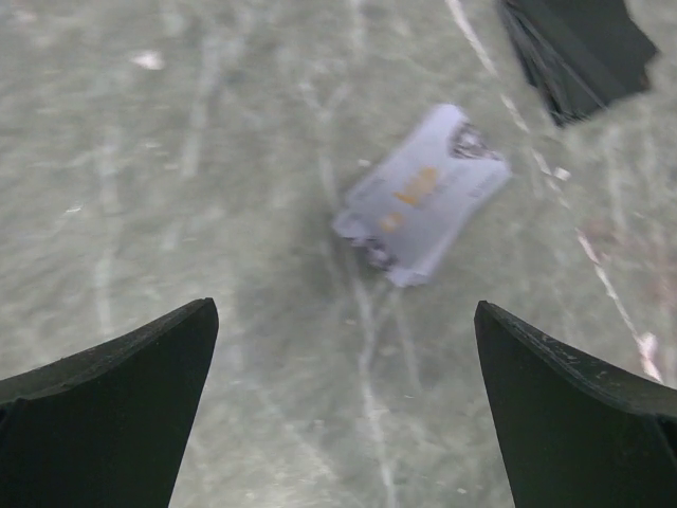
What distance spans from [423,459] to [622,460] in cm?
23.2

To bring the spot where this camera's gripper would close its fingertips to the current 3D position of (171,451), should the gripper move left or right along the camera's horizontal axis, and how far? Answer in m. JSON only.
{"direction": "left", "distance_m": 0.044}

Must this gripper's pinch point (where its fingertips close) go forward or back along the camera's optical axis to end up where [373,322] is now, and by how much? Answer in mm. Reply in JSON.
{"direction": "forward", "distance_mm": 125}

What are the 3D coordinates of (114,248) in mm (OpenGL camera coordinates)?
(-126, 3, -263)

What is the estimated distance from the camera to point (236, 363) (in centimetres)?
26.7

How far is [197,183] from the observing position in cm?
26.8

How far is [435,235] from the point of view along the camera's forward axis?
0.260 m

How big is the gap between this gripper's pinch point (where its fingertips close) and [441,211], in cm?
13.3

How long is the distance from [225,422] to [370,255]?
12.8cm

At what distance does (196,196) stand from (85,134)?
0.070m

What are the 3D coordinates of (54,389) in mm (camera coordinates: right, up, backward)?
(-47, -23, -78)

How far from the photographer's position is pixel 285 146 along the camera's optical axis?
27.2 centimetres

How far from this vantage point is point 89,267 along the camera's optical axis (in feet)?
0.859

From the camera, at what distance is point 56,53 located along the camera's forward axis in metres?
0.263

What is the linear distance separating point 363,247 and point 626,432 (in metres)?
0.199

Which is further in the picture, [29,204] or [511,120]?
[511,120]

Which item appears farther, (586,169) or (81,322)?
(586,169)

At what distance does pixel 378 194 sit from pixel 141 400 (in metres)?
0.182

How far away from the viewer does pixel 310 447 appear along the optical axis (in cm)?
26.9

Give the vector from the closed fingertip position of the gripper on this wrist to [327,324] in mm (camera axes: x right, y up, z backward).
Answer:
(-8, -23, -123)

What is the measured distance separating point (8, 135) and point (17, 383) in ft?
0.768

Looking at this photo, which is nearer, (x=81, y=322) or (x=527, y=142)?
(x=81, y=322)

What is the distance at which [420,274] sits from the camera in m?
0.261

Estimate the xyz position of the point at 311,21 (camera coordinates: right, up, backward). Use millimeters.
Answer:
(-16, 139, -275)

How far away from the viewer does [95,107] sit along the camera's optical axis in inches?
10.40
